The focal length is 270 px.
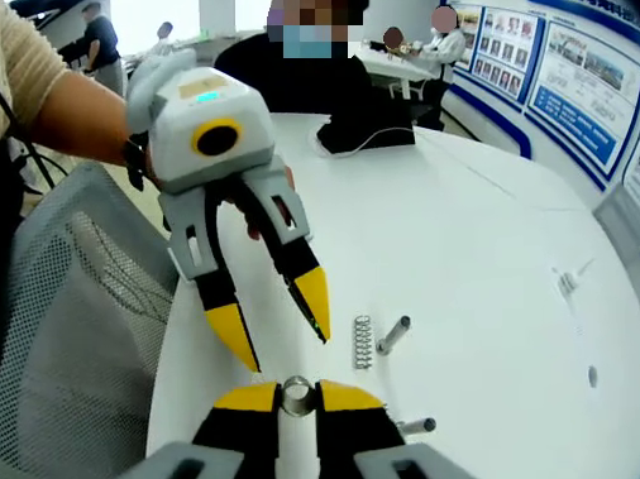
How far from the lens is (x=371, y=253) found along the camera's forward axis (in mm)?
322

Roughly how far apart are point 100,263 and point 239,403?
28.0 cm

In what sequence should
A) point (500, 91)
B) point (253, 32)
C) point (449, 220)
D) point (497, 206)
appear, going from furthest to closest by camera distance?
1. point (253, 32)
2. point (500, 91)
3. point (497, 206)
4. point (449, 220)

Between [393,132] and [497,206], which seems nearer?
[497,206]

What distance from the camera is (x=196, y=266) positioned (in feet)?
0.496

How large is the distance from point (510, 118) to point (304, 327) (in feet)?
10.078

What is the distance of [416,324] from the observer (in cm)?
26.0

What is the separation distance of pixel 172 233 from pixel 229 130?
2.93 inches

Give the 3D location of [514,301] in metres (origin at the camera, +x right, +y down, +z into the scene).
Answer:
(0.272, 0.080, 0.291)

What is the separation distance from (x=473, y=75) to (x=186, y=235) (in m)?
3.804

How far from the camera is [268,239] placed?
17.3 centimetres

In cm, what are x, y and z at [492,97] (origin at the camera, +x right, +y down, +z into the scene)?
(201.5, -165.6, 228.2)

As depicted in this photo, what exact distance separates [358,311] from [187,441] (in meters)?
0.208

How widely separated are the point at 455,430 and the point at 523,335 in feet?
0.534

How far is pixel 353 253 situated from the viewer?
0.319 m

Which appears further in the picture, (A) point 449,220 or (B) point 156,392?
(A) point 449,220

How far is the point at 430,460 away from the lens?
4.4 centimetres

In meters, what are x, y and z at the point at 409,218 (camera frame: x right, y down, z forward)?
(0.132, -0.033, 0.378)

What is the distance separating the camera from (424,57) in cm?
171.2

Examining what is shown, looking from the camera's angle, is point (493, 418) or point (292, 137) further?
point (292, 137)

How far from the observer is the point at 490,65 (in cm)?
216.8

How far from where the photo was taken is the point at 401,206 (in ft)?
1.292

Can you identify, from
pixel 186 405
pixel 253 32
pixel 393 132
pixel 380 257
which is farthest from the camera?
pixel 253 32
